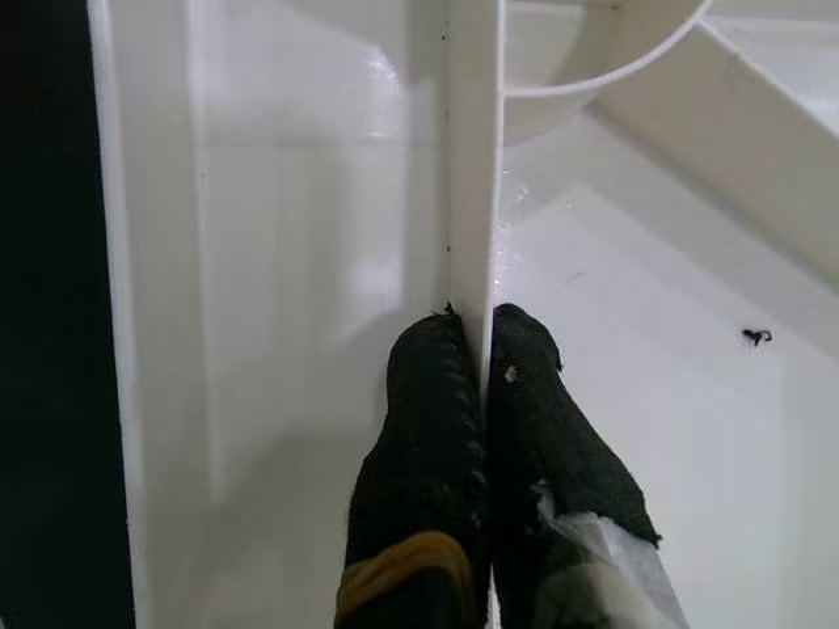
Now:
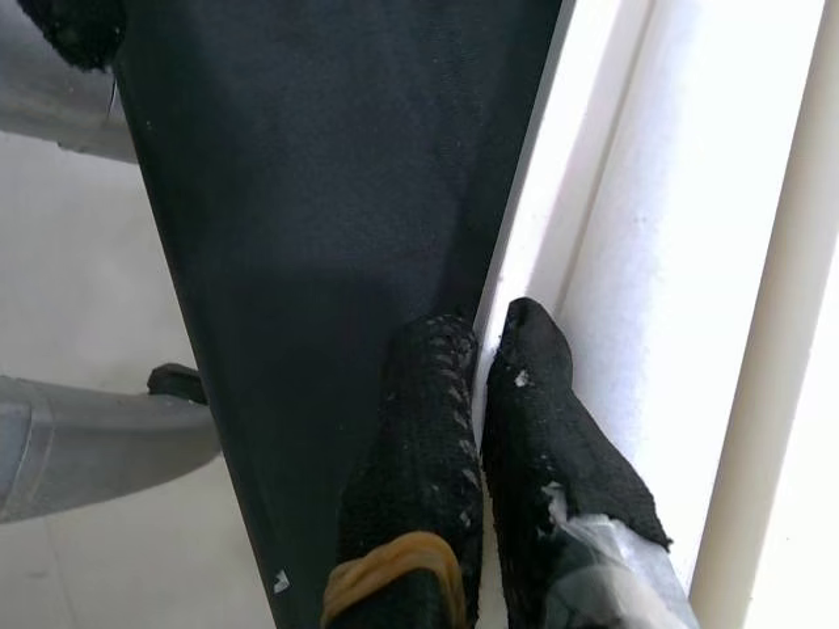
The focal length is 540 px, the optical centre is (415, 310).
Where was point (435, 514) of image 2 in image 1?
on the gripper
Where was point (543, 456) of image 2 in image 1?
on the gripper
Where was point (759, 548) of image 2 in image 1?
out of view
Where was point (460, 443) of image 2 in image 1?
on the gripper
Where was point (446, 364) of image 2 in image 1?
on the gripper
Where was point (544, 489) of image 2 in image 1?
on the gripper
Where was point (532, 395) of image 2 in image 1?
on the gripper
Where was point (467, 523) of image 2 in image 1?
on the gripper
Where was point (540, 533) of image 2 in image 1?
on the gripper
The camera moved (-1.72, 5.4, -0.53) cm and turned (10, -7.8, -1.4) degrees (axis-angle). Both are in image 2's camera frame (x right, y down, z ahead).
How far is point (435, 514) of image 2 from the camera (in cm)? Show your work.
Same point in image 1: it moves with the camera, so can't triangulate
Depth ≈ 5.5 cm
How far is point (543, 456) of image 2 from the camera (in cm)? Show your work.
Same point in image 1: it moves with the camera, so can't triangulate
Depth ≈ 6.1 cm
